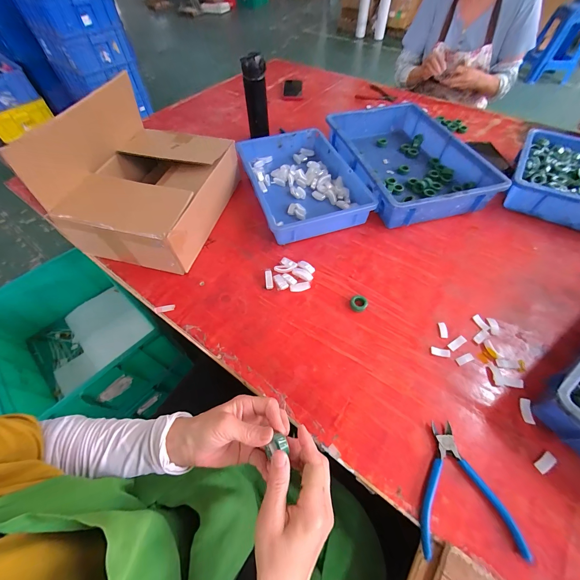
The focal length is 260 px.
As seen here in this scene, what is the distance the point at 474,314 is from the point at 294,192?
1.574 ft

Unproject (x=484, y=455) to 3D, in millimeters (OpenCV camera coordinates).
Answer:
(270, 229, 367)

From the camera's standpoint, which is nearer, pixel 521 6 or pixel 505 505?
pixel 505 505

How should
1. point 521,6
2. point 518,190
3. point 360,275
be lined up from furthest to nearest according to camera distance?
1. point 521,6
2. point 518,190
3. point 360,275

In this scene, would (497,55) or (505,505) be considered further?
(497,55)

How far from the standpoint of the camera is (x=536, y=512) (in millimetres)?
330

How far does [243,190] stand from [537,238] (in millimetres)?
725

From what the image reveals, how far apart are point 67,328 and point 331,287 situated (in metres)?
1.077

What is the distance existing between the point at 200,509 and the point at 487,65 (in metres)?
1.603

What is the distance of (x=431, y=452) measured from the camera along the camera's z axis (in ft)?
1.208

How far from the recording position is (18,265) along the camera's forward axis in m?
1.465

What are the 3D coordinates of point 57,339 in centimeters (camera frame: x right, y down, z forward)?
(-86.7, 18.4, 98.7)

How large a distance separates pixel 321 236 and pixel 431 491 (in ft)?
1.564

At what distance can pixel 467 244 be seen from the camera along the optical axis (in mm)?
592

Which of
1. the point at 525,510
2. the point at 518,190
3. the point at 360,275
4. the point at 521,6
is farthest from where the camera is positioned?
the point at 521,6

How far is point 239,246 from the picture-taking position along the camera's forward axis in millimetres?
595

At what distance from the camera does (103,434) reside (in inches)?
13.08

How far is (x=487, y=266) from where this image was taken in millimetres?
557

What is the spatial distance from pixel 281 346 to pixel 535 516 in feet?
1.275

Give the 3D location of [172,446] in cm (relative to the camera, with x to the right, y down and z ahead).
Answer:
(-13.9, 18.4, 31.2)

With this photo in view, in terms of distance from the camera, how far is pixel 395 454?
0.370m

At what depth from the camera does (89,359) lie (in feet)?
3.182
